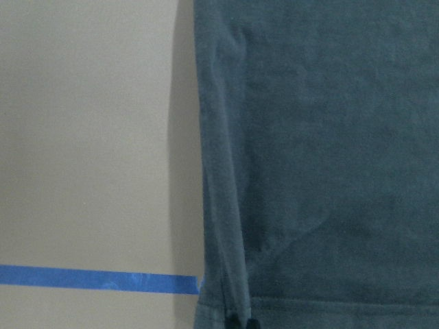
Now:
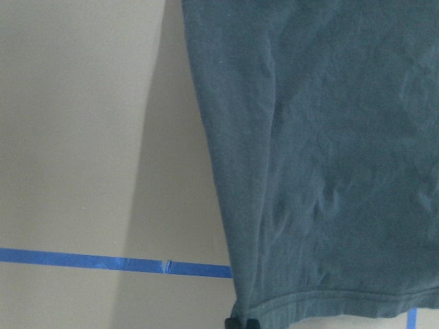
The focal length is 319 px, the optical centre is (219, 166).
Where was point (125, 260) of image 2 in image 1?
[145, 276]
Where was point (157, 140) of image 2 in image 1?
[183, 109]
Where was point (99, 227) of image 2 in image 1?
[107, 230]
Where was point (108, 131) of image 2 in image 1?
[118, 100]
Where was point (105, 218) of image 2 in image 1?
[115, 218]
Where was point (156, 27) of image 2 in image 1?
out of view
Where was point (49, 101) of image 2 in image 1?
[39, 61]
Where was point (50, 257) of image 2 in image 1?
[38, 274]
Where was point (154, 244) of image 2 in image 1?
[184, 252]
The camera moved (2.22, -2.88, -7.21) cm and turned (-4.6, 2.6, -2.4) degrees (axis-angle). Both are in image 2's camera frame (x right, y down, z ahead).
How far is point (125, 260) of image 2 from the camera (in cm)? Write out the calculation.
Match in image 1: (145, 276)
Lens distortion: small
With the camera's turn undone = (145, 276) rotated by (4.6, -2.6, 2.4) degrees = (128, 246)
Disparity in y = 246 - 260 = -14 px
Pixels from centre = 246 - 166 = 80 px
Depth = (focal length * move down - pixels from centre * move ahead) / disparity = (319 * (-2.88) - 80 * (-7.21)) / (-14) = (-918.72 - (-576.8)) / (-14) = -341.92 / (-14) = 24.4 cm
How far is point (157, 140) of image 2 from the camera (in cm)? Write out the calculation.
Match in image 1: (183, 109)
Lens distortion: small
With the camera's turn undone = (183, 109) rotated by (4.6, -2.6, 2.4) degrees = (170, 80)
Disparity in y = 80 - 140 = -60 px
Pixels from centre = 80 - 166 = -86 px
Depth = (focal length * move down - pixels from centre * move ahead) / disparity = (319 * (-2.88) - (-86) * (-7.21)) / (-60) = (-918.72 - 620.06) / (-60) = -1538.78 / (-60) = 25.6 cm
